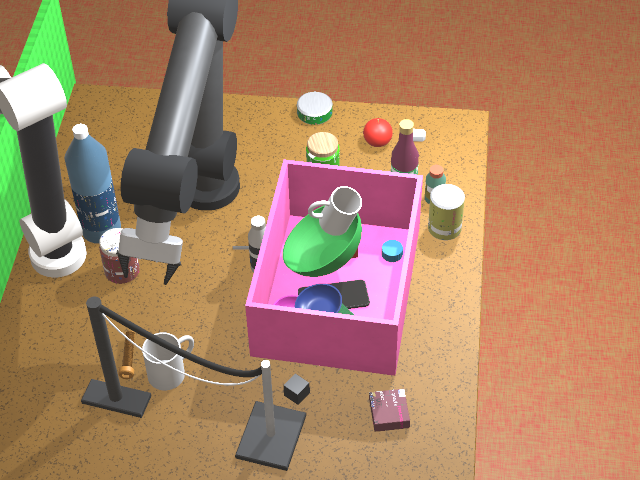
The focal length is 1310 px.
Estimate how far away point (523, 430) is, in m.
3.404
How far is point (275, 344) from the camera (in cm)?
264.3
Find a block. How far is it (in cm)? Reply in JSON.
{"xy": [296, 389], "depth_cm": 259.2}
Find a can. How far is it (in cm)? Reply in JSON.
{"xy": [446, 211], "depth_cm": 280.8}
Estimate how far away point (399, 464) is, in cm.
252.1
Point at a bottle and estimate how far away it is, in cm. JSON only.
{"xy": [91, 185], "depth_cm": 275.2}
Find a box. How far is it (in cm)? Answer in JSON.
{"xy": [389, 410], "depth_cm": 256.8}
